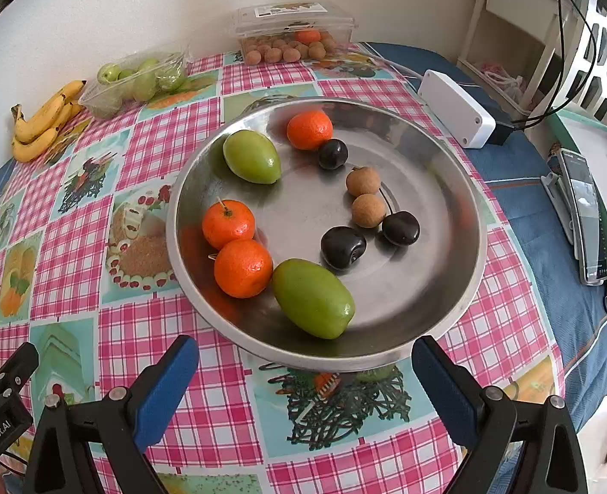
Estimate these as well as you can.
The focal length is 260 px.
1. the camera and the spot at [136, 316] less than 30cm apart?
Yep.
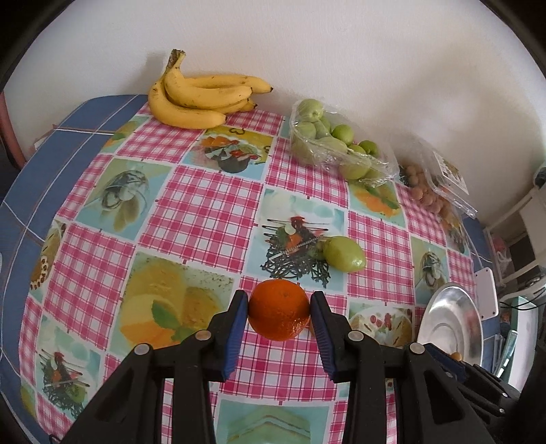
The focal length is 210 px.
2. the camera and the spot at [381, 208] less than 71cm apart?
Yep.
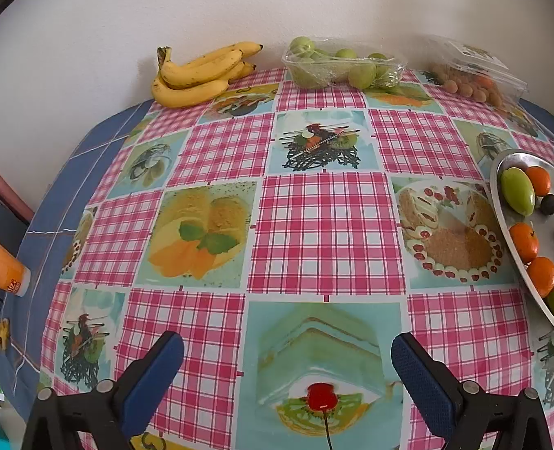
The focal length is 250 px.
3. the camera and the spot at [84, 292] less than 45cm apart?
Yep.
